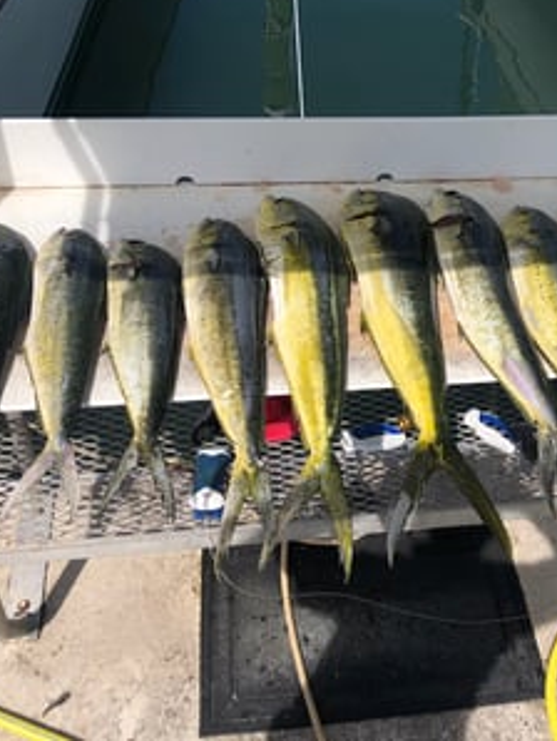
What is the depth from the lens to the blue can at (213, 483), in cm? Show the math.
Edges: (215, 445), (207, 521)
Physical size parallel to the image plane: about 23.4 cm
Size in the image = sqrt((215 - 207)^2 + (521 - 445)^2) = 76 px
Focal length: about 830 px
Distance from the camera = focal length * physical size / size in the image = 830 * 23.4 / 76 = 255.6 cm
